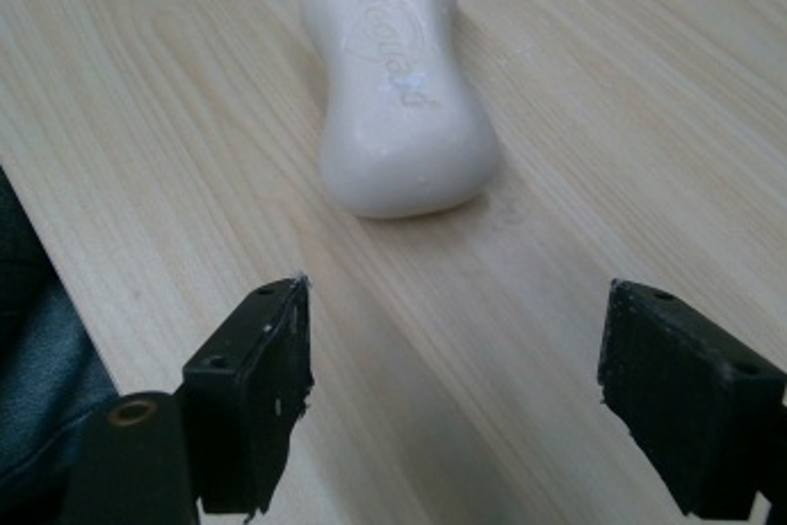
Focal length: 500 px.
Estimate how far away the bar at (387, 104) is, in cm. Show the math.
True size ≈ 4.2 cm
Opposite edges: (327, 112), (476, 93)
Size in the image = √((476 − 327)² + (112 − 93)²) = 150 px
Distance = focal length × true size / size in the image = 500 × 4.2 / 150 = 14.0 cm
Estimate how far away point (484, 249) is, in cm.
15.3
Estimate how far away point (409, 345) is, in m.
0.14
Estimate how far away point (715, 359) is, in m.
0.07
